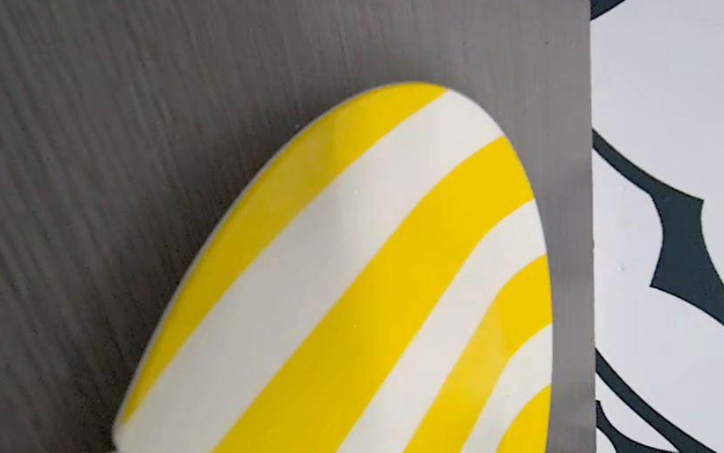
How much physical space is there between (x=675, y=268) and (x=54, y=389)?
41.2 cm

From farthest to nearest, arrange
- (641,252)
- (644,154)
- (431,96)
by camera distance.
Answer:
(641,252) > (644,154) > (431,96)

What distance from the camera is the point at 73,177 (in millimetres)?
96

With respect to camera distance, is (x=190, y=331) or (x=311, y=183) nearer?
(x=190, y=331)

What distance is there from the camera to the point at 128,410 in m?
0.095

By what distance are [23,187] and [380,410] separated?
11.8 centimetres

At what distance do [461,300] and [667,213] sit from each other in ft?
0.819

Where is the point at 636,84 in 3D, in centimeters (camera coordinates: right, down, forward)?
(15.4, -7.4, 38.5)

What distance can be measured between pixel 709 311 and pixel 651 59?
0.528 ft

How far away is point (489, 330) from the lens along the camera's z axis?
0.235 metres

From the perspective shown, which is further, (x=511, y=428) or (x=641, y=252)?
(x=641, y=252)

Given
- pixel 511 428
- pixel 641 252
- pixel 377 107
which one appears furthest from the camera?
pixel 641 252

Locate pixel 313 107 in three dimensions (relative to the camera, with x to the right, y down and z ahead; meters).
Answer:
(-0.013, -0.027, 0.153)

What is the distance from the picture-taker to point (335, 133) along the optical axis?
0.144m

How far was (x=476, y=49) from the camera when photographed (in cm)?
23.5

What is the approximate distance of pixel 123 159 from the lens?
10.4cm

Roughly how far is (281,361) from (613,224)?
1.131 feet

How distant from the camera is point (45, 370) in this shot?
0.298 feet

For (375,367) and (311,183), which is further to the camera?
(375,367)

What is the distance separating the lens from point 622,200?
1.367ft

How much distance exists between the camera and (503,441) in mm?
258

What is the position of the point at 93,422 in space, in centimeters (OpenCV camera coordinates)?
(-5.0, 3.4, 10.0)

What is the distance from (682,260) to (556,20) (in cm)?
19.1
